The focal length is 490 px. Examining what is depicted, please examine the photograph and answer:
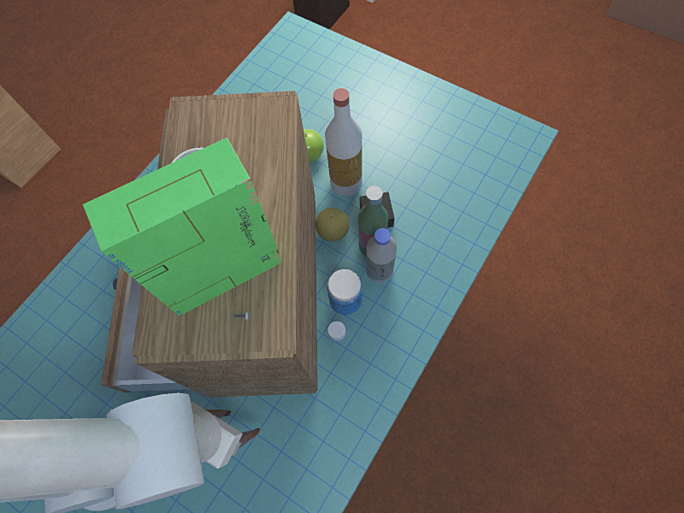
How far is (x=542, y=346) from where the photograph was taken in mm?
1649

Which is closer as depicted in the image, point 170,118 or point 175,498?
point 170,118

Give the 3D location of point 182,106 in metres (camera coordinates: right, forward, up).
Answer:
(-0.273, 0.844, 0.257)

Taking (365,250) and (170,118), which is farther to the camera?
(365,250)

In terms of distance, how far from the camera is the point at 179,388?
978 mm

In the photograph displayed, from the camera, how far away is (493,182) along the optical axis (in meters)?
1.163

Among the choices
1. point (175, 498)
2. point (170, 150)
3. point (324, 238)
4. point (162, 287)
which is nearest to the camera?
point (162, 287)

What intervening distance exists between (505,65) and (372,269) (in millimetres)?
1543

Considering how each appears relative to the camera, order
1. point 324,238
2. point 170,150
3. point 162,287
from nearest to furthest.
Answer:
point 162,287, point 170,150, point 324,238

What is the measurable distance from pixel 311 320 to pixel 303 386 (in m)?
0.122

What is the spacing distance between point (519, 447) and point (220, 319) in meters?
1.215

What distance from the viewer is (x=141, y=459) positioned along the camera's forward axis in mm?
562

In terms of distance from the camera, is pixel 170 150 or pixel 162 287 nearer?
pixel 162 287

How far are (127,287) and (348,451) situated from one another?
0.543 m

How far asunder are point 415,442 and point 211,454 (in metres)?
0.999

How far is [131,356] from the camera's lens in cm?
98.3

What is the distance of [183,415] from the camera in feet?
1.993

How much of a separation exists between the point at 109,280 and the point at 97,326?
0.106 meters

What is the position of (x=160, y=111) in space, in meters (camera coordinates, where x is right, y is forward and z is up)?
(-0.776, 2.106, 0.619)

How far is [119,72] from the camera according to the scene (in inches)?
86.75

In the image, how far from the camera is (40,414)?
0.993 metres

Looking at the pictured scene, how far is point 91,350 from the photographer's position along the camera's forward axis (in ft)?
3.415

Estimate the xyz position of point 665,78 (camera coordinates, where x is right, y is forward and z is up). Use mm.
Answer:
(1359, 2071, 748)
